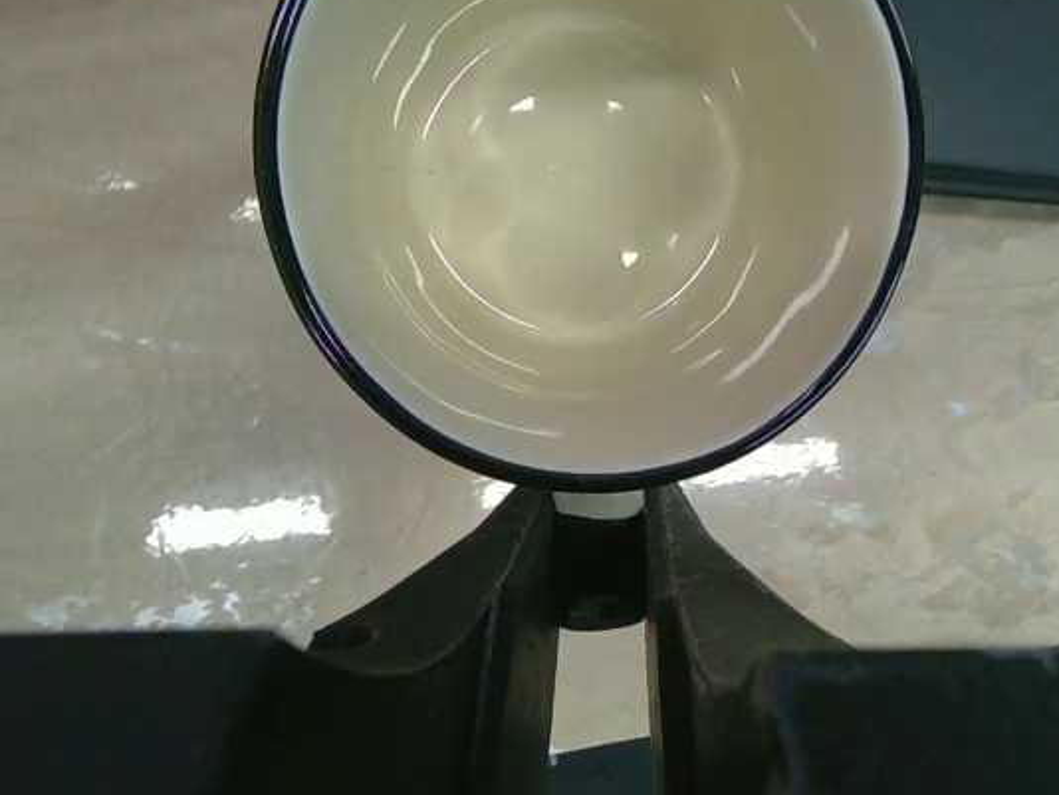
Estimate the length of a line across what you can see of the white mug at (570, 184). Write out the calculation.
True size ≈ 9.1 cm
Edges: (258, 184), (919, 184)
Size in pixels = 919 - 258 = 661 px
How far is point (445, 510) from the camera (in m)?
0.26
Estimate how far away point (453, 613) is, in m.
0.08
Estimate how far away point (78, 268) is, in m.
0.23
